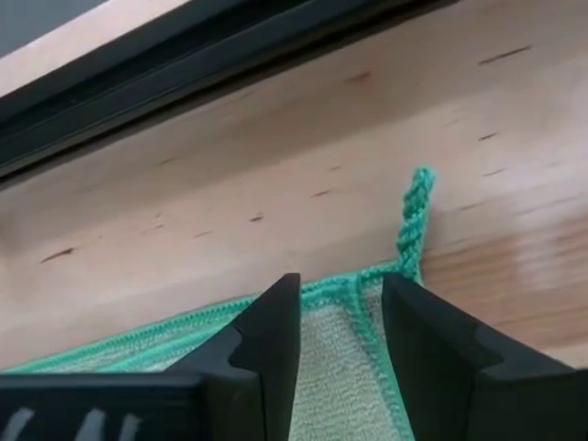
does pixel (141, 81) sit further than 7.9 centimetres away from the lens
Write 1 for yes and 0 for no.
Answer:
1
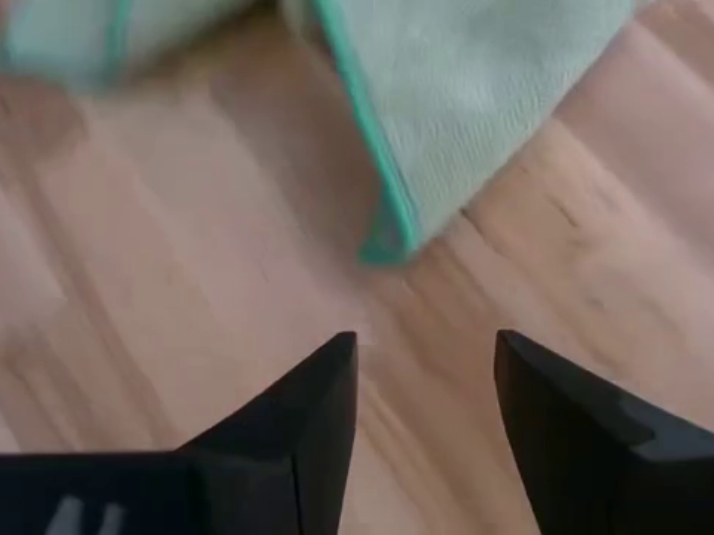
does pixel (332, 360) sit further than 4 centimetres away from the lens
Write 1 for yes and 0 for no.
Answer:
1
